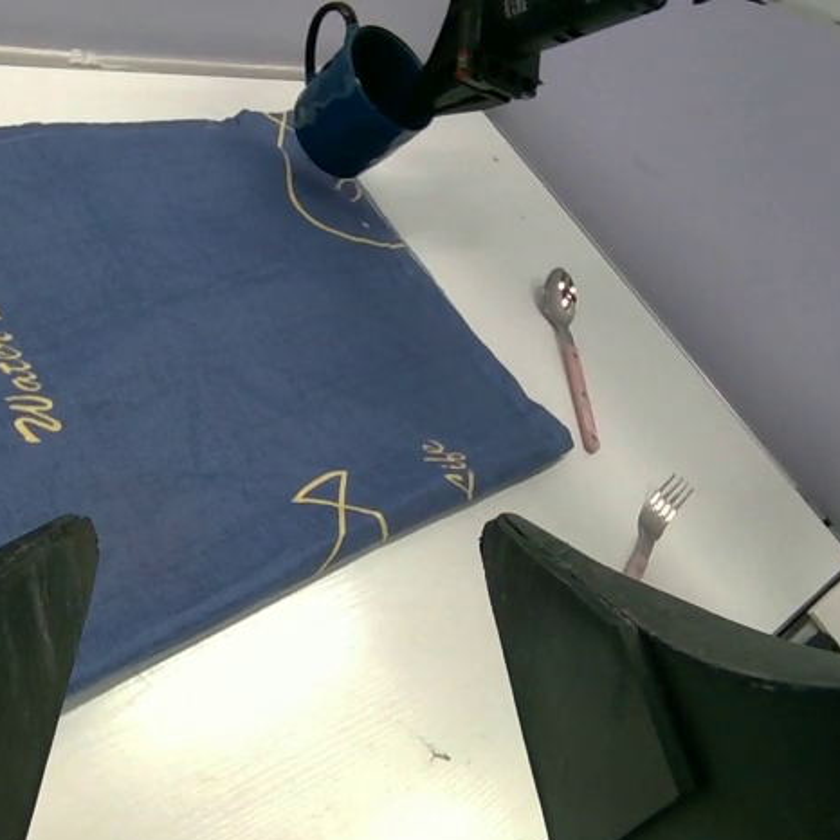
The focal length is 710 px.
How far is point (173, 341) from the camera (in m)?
0.481
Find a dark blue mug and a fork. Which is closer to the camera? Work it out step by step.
Dark blue mug: pixel (354, 112), depth ≈ 53.1 cm
Fork: pixel (662, 505), depth ≈ 59.5 cm
Comparison: 53.1 < 59.5
Answer: dark blue mug
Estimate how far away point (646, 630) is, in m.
0.082
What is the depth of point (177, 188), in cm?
56.9
